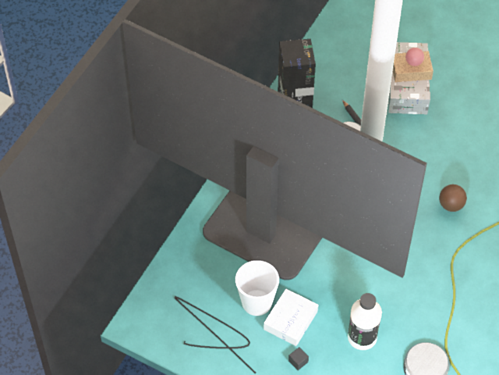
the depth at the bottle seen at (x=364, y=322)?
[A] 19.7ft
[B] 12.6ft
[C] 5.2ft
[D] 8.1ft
D
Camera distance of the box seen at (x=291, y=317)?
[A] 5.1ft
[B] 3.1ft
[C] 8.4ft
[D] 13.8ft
C
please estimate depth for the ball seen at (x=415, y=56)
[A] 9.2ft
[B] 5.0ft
A
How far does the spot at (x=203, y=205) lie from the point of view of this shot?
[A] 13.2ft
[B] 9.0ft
B
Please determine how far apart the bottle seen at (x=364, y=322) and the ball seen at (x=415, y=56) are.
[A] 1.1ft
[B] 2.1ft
B
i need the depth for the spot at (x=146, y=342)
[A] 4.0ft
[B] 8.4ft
B
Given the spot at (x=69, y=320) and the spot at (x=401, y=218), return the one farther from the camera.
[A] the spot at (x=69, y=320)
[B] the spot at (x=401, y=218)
A
